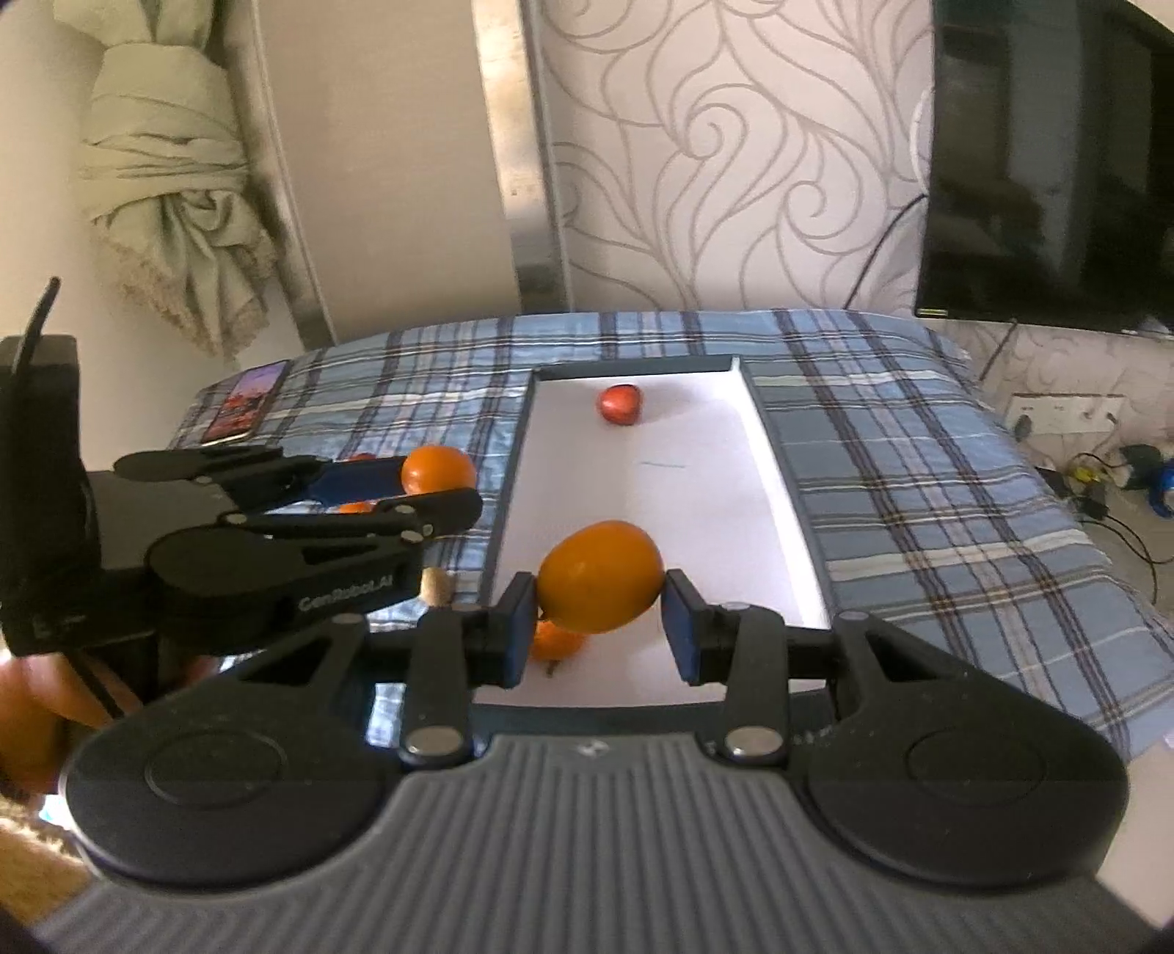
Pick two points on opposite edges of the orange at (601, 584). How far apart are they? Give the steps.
Real size ~ 2.7 cm
Edges: (575, 533), (622, 625)
Apparent size = sqrt((622 - 575)**2 + (625 - 533)**2) = 103 px
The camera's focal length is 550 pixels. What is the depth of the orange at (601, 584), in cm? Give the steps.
Depth = focal length * real size / apparent size = 550 * 2.7 / 103 = 14.4 cm
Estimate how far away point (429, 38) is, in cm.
45.9
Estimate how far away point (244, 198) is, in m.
0.53
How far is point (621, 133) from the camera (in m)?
0.57
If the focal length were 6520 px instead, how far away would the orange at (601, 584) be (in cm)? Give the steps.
Depth = focal length * real size / apparent size = 6520 * 2.7 / 103 = 170.9 cm
